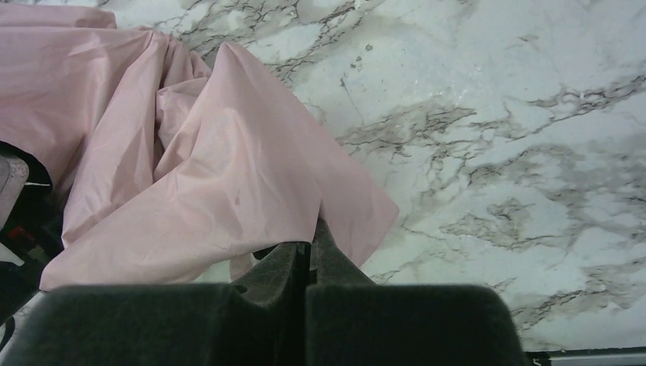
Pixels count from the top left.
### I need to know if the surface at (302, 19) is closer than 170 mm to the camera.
no

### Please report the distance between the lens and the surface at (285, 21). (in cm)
28.2 cm

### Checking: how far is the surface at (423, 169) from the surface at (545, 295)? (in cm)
14.6 cm

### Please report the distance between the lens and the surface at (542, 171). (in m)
0.263 m

